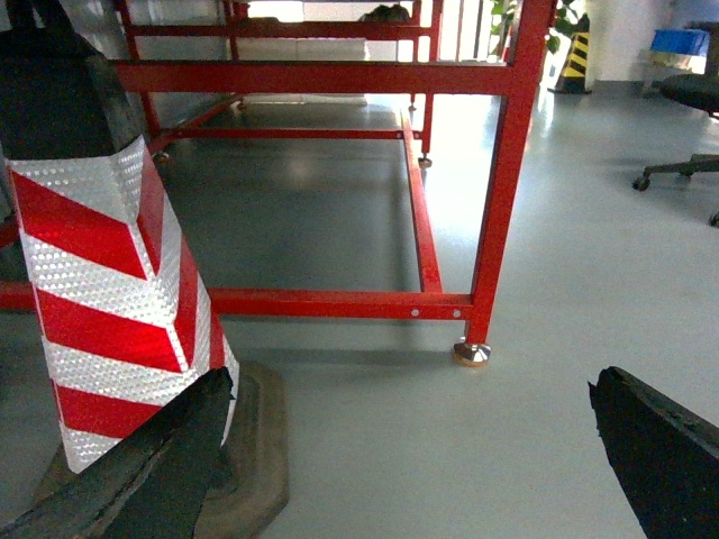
The surface at (403,308) and the surface at (513,125) sit about 39cm from each other.
The camera is separated from the surface at (513,125) by 67cm.
Seen from the camera, the surface at (471,376) lies at a depth of 93cm.
Subtracting the depth of the surface at (640,455) from that of the surface at (403,308) gives 80cm.
The surface at (216,413) lies at roughly 9cm from the camera.
Straight-line distance, the surface at (471,376) to the surface at (657,408): 88cm.
